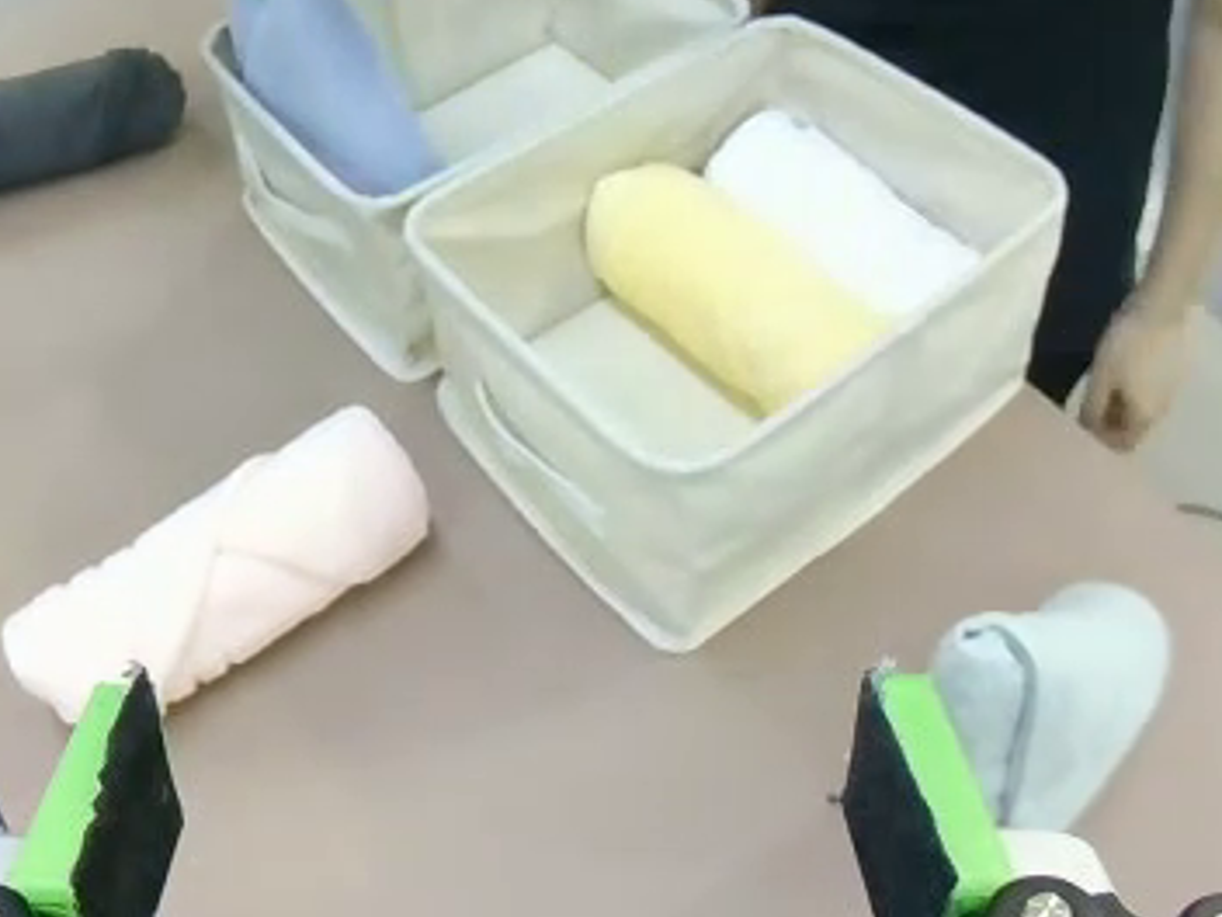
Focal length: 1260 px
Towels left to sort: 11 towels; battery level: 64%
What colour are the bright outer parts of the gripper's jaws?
The bright outer parts of the gripper's jaws are green.
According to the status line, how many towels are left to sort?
There are 11 towels left to sort.
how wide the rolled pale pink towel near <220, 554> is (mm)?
approximately 78 mm
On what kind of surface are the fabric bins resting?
The fabric bins are resting on a plain brownish tabletop.
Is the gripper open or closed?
It is open.
